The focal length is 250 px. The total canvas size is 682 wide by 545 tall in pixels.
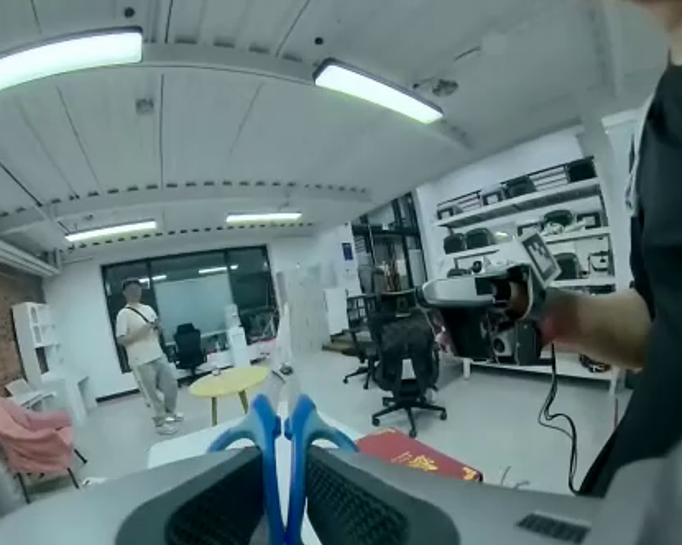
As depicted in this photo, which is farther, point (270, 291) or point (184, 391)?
point (270, 291)

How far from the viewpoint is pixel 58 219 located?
1.818 meters

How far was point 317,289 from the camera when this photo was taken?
5.579 meters

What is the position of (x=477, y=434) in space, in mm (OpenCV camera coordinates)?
(1151, 1200, 1662)

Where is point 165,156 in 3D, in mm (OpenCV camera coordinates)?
(-1747, -1323, 2158)

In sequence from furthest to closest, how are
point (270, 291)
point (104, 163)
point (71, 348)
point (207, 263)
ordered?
point (270, 291)
point (207, 263)
point (71, 348)
point (104, 163)

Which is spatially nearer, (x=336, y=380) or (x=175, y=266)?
(x=336, y=380)

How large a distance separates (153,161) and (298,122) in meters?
1.569

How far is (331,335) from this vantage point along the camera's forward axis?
5.584m

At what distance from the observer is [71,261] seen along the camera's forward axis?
9.825 feet

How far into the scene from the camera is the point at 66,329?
8.791ft

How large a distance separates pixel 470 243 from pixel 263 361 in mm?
4156

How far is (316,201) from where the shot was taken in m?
4.187

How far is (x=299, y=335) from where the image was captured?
509.9 centimetres

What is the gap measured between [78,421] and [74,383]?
59.7cm

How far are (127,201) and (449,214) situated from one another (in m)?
4.044

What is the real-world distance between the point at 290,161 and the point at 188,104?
1545 mm

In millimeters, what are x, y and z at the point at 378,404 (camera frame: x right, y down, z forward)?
(452, 1376, 2433)

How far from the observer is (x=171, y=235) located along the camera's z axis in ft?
14.097

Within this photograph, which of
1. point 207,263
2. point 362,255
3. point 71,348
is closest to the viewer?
point 71,348

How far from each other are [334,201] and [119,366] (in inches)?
196.38

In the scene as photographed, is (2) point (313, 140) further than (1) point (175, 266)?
No

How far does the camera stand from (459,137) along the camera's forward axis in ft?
9.837
